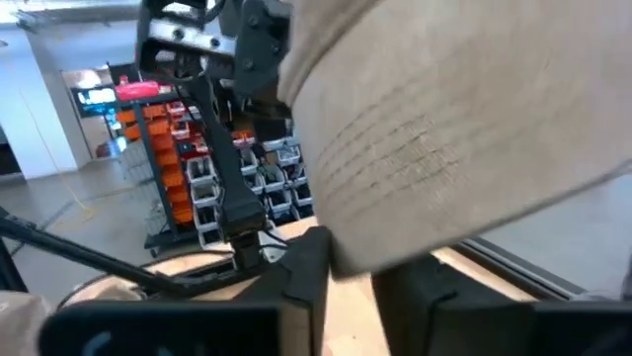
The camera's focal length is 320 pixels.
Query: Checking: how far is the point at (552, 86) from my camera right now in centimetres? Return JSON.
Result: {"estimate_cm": 6}
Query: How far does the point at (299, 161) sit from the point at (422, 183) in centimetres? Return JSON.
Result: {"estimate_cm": 235}
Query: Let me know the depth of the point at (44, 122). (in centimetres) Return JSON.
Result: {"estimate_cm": 426}
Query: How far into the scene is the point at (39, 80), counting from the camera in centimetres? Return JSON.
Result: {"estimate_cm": 416}
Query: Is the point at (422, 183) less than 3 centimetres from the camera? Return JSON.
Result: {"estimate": false}
